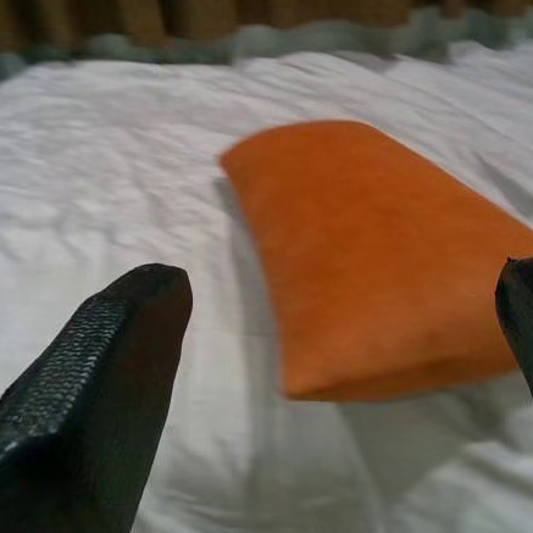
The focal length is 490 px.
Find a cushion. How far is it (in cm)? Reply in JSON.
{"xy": [384, 255], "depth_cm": 35.3}
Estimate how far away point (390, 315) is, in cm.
31.7
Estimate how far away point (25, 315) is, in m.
0.519
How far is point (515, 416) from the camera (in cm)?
35.2
